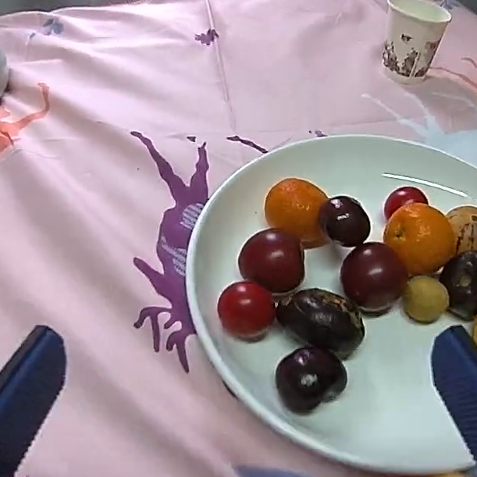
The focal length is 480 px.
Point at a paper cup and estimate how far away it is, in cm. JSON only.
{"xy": [418, 22], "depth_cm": 44.6}
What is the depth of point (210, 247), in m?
0.288
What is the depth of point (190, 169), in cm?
37.9
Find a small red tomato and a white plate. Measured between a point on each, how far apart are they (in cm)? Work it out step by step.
Small red tomato: at (244, 307), depth ≈ 24.7 cm
White plate: at (392, 423), depth ≈ 22.5 cm
Gap in the image plane ≈ 10.0 cm
Depth gap = 24.7 − 22.5 = 2.2 cm
Straight-line distance = √(gap in the image plane² + depth gap²) = √(10.0² + 2.2²) = 10.2 cm
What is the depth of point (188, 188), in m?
0.366
